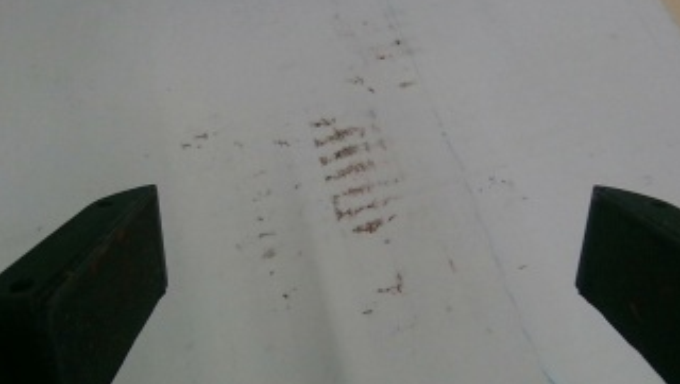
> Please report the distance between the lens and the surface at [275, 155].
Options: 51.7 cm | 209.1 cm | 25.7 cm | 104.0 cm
25.7 cm
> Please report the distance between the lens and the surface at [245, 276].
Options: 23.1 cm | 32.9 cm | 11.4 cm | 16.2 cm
23.1 cm
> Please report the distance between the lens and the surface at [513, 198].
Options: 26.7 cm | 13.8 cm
26.7 cm
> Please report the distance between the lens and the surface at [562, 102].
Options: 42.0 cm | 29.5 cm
29.5 cm
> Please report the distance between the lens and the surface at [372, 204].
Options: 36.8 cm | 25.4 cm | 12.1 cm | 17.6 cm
25.4 cm
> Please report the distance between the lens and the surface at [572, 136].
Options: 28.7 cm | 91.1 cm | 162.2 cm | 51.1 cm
28.7 cm
